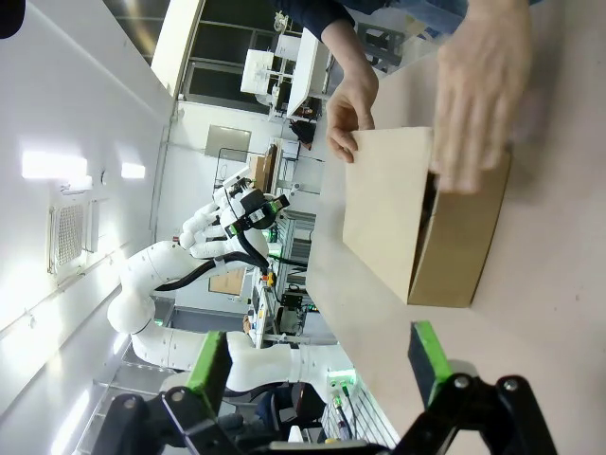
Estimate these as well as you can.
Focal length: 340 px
I'm trying to figure out if the point at (240, 64) or the point at (100, 214) is closer to the camera. Which? Answer: The point at (100, 214)
Can you tell how far the point at (305, 309) is from the camera? Roughly is fine. Answer: Around 2.6 meters
Please determine how far apart the point at (516, 45) and the point at (100, 214) are. Roughly is fine. Answer: Around 3.9 meters
Judge whether the point at (516, 45) lies more than 0.14 meters away from the camera. Answer: Yes
Identify whichever of the point at (551, 173) and the point at (67, 373) lies farther from the camera. Answer: The point at (67, 373)
